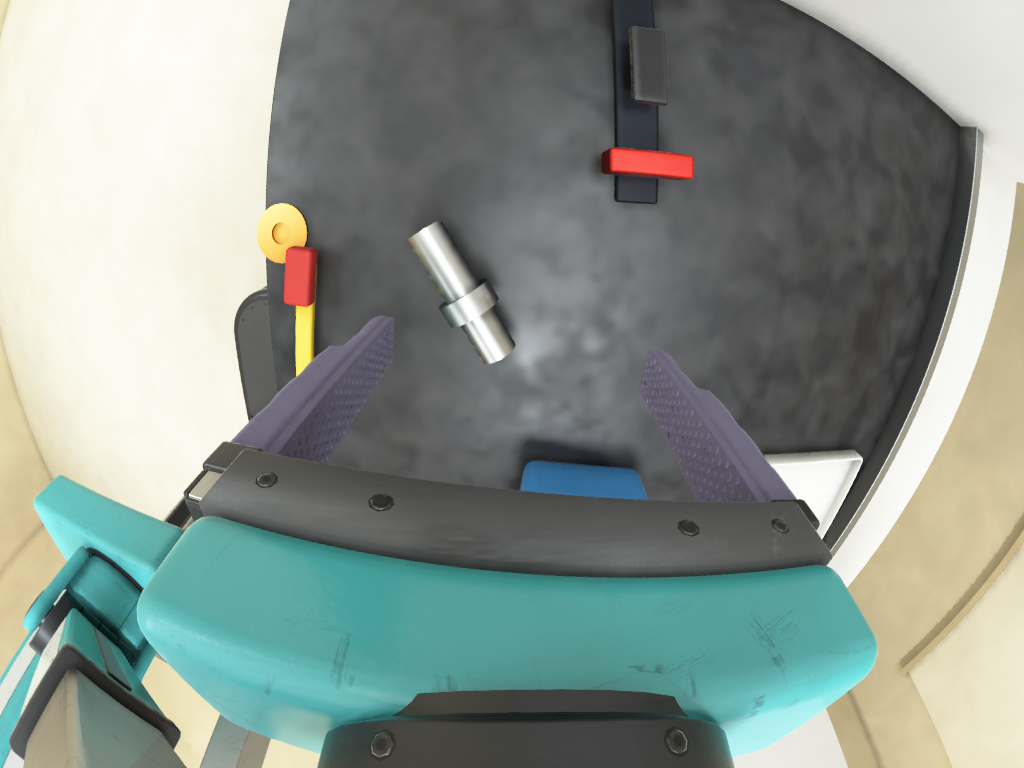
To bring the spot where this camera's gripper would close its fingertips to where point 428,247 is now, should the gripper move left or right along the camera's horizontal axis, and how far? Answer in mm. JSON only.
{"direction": "left", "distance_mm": 65}

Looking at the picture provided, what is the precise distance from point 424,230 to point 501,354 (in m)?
0.11

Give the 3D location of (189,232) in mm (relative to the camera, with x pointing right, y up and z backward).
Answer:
(-1150, 540, -1109)

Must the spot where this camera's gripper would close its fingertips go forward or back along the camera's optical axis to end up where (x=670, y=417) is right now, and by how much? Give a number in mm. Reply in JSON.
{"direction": "back", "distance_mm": 38}

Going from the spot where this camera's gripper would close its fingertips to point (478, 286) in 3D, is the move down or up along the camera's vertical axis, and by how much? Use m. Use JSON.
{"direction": "up", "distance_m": 0.057}

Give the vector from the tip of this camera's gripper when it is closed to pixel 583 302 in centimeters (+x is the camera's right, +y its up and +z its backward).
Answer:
(5.5, 5.3, -13.2)

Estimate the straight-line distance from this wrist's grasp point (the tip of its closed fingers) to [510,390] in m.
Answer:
0.17

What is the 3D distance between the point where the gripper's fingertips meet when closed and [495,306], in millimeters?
145

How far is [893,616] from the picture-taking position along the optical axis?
55.09 inches

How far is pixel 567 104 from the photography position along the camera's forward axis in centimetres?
26.9

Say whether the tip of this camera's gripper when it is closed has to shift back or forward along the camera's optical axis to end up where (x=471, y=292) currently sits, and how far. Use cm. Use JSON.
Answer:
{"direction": "forward", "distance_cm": 8.8}

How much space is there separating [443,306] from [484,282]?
0.117 feet

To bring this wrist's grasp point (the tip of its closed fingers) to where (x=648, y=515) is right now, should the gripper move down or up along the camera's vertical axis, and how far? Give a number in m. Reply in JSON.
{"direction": "down", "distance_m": 0.041}

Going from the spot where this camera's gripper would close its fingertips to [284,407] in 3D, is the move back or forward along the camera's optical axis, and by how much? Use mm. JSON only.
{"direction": "back", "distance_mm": 95}

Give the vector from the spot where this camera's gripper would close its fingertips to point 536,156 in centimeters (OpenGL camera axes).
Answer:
(1.5, 16.0, -8.1)

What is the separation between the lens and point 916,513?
4.794ft

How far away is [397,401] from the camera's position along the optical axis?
15.08 inches

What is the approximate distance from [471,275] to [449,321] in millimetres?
39

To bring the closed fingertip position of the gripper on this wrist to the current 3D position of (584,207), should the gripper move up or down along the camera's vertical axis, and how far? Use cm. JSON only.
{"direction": "up", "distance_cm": 12.4}

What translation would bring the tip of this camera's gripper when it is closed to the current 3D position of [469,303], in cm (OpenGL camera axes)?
(-3.5, 4.3, -9.0)
